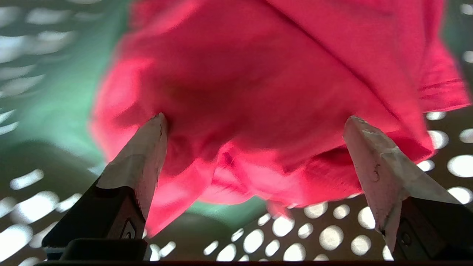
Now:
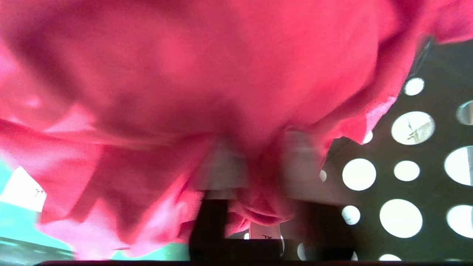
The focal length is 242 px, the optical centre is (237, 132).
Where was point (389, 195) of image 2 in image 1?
[452, 181]
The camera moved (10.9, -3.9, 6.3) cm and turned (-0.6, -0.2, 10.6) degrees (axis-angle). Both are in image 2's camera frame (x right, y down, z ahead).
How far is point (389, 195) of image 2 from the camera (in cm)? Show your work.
Same point in image 1: (452, 181)
Lens distortion: small
Without the rotation = (452, 181) rotated by (0.6, 0.2, -10.6) degrees = (458, 138)
Parallax in x = 458 - 389 = 69 px
Pixels from centre = 458 - 237 = 221 px
Depth = (focal length × move right - pixels from centre × move ahead) / parallax = (242 × 10.9 - 221 × 6.3) / 69 = (2637.8 - 1392.3) / 69 = 1245.5 / 69 = 18.1 cm
